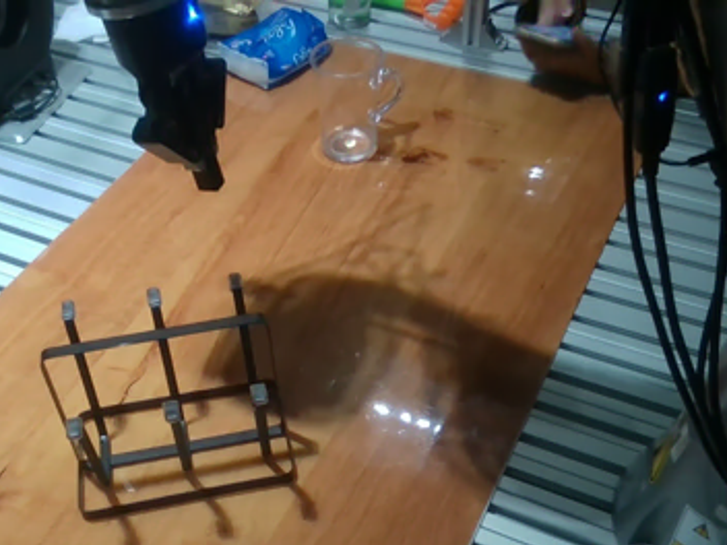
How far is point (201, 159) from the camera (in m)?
0.814
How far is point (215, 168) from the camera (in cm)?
83.7
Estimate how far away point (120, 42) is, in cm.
72.6
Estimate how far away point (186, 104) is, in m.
0.767
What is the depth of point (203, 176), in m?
0.820
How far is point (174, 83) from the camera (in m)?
0.758
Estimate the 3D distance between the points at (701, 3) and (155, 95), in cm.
41.1
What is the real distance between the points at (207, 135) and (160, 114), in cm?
6.6
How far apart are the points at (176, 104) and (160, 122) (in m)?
0.021
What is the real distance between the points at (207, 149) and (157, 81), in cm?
9.4
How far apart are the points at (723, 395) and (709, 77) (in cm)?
25.3
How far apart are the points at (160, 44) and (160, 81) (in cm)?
3.2
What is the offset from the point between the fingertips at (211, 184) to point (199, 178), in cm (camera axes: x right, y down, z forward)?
-0.8, 0.0, -2.5
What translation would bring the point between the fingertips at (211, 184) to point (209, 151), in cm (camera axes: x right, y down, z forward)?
0.1, -2.5, -2.1
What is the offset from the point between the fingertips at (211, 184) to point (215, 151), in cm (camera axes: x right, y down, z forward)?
0.6, -2.5, -2.1
